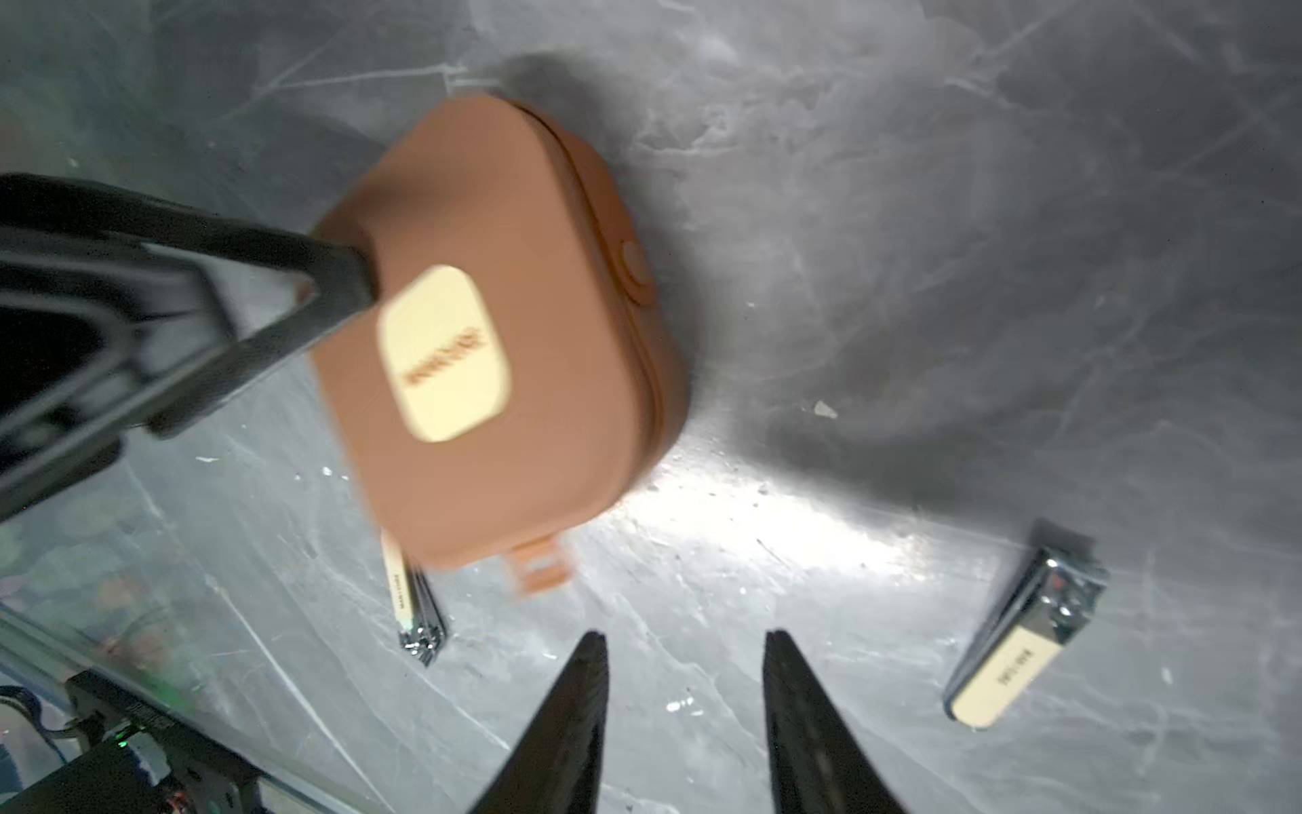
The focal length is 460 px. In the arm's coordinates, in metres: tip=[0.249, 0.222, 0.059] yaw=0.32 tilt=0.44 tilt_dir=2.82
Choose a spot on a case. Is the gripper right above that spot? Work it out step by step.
Case: at (504, 385)
Going straight down, the gripper lands at: (722, 542)
Gap right in the picture ≈ -0.048 m
Gap up in the picture ≈ 0.049 m
Picture right, in the arm's axes = (cos(yaw), sin(yaw)) = (cos(0.32), sin(0.32)) = (0.949, 0.315)
Picture up, in the arm's axes = (-sin(yaw), cos(yaw)) = (-0.315, 0.949)
Move = gap right * picture right + gap up * picture up = -0.048 * (0.949, 0.315) + 0.049 * (-0.315, 0.949) = (-0.061, 0.031) m
Target = tip + move = (0.249, 0.222) + (-0.061, 0.031) = (0.188, 0.253) m
Length of the move = sqrt((-0.061)^2 + 0.031^2) = 0.068 m
Lined up (within 0.02 m)? 0.068 >= 0.02, so no
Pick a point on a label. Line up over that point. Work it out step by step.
Label: at (441, 346)
Going straight down, the gripper lands at: (722, 542)
Gap right in the picture ≈ -0.067 m
Gap up in the picture ≈ 0.057 m
Picture right, in the arm's axes = (cos(yaw), sin(yaw)) = (cos(0.32), sin(0.32)) = (0.949, 0.315)
Picture up, in the arm's axes = (-sin(yaw), cos(yaw)) = (-0.315, 0.949)
Move = gap right * picture right + gap up * picture up = -0.067 * (0.949, 0.315) + 0.057 * (-0.315, 0.949) = (-0.082, 0.033) m
Target = tip + move = (0.249, 0.222) + (-0.082, 0.033) = (0.167, 0.255) m
Length of the move = sqrt((-0.082)^2 + 0.033^2) = 0.088 m
Lined up before the move (within 0.02 m)? 0.088 >= 0.02, so no
